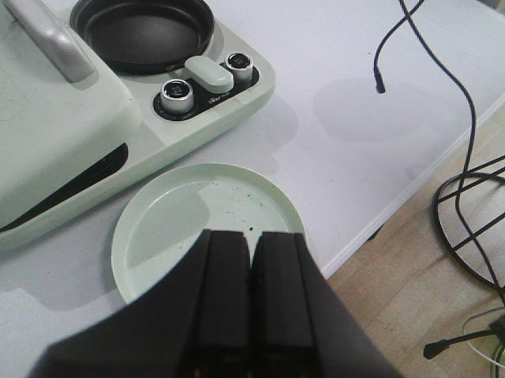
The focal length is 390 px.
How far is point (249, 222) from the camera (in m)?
0.41
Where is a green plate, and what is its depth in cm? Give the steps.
Position in the image: (173, 212)
Opposite edges: (112, 249), (282, 192)
Size in pixels = sqrt((282 - 112)**2 + (249 - 192)**2) = 179 px
Real size ~ 17.8 cm
Depth = focal length * real size / size in pixels = 390 * 17.8 / 179 = 38.8 cm
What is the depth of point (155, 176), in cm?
42.3
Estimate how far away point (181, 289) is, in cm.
8.1
